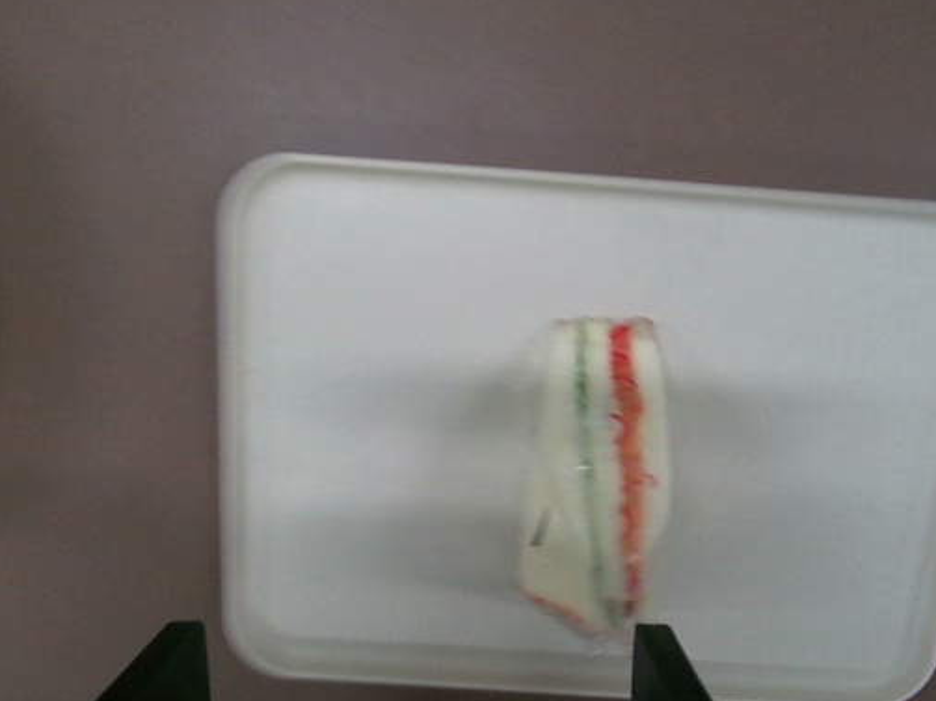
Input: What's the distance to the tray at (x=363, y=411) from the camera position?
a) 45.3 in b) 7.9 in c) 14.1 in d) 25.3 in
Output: c
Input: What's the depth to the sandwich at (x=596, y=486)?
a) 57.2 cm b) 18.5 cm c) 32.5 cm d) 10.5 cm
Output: c
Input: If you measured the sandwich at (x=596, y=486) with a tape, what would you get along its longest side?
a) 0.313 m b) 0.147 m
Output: b
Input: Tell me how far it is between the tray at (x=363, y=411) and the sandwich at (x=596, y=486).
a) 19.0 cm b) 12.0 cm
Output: b
